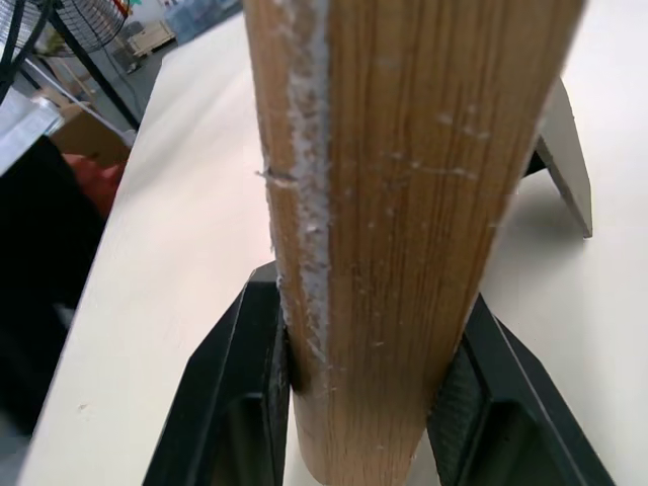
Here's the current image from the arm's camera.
Am I right that pixel x=432, y=427 is closer to the camera than pixel x=578, y=194, or not?
[A] No [B] Yes
Answer: B
In this picture, how far from the camera is pixel x=591, y=268?
[A] 23 centimeters [B] 43 centimeters [C] 13 centimeters
Answer: C
If I'm looking through this camera, how far away is pixel x=429, y=345?
[A] 6 centimeters [B] 4 centimeters
Answer: A
Calculate the distance from pixel x=432, y=427 to pixel x=591, y=268.
[A] 16 centimeters [B] 29 centimeters [C] 8 centimeters
Answer: C
I'd like to know the distance between pixel x=429, y=345 and pixel x=578, y=194.
[A] 9 centimeters [B] 16 centimeters [C] 27 centimeters [D] 5 centimeters
Answer: A
If I'm looking through this camera, how far away is pixel x=231, y=321?
[A] 7 centimeters [B] 10 centimeters
Answer: A
